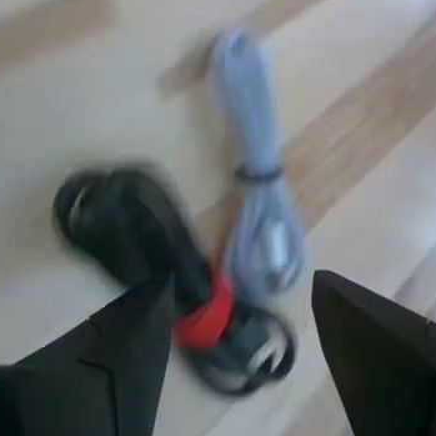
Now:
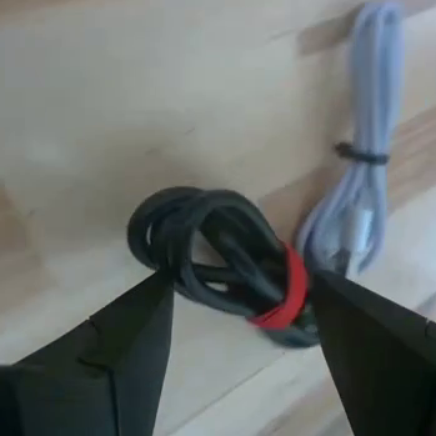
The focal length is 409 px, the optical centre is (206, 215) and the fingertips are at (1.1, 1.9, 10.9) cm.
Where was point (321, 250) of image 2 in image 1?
[249, 273]
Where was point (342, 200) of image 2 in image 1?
[252, 222]
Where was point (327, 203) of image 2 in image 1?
[239, 227]
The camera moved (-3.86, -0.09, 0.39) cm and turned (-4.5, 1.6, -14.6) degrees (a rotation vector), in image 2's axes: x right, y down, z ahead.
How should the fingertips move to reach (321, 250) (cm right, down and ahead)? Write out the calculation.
Match in image 1: (249, 273)
Lens distortion: small
With the camera's turn undone = (249, 273) rotated by (4.5, -1.6, 14.6) degrees = (225, 248)
Shift in x = 225 - 321 = -96 px
Pixels from centre = 225 - 206 = 19 px
Depth = (focal length × move right - pixels from centre × move ahead) / shift = (409 × (-3.86) - 19 × 0.39) / (-96) = (-1578.74 - 7.41) / (-96) = -1586.15 / (-96) = 16.5 cm
Right of the camera = (x - centre x) × depth / focal length = (321 - 206) × 16.5 / 409 = 4.6 cm
Down from the camera = (y - centre y) × depth / focal length = (250 - 215) × 16.5 / 409 = 1.4 cm
From the fingertips = (right, down, depth) - fingertips = (4.6, 1.4, 16.5) - (1.1, 1.9, 10.9) = (3.5, -0.5, 5.6) cm
Is that point where the fingertips would close? no
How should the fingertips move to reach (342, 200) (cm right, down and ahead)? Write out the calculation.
Match in image 1: (252, 222)
Lens distortion: small
With the camera's turn undone = (252, 222) rotated by (4.5, -1.6, 14.6) degrees = (241, 200)
Shift in x = 241 - 342 = -101 px
Pixels from centre = 241 - 206 = 35 px
Depth = (focal length × move right - pixels from centre × move ahead) / shift = (409 × (-3.86) - 35 × 0.39) / (-101) = (-1578.74 - 13.65) / (-101) = -1592.39 / (-101) = 15.8 cm
Right of the camera = (x - centre x) × depth / focal length = (342 - 206) × 15.8 / 409 = 5.3 cm
Down from the camera = (y - centre y) × depth / focal length = (200 - 215) × 15.8 / 409 = -0.6 cm
From the fingertips = (right, down, depth) - fingertips = (5.3, -0.6, 15.8) - (1.1, 1.9, 10.9) = (4.2, -2.5, 4.9) cm
Is that point where the fingertips would close? no
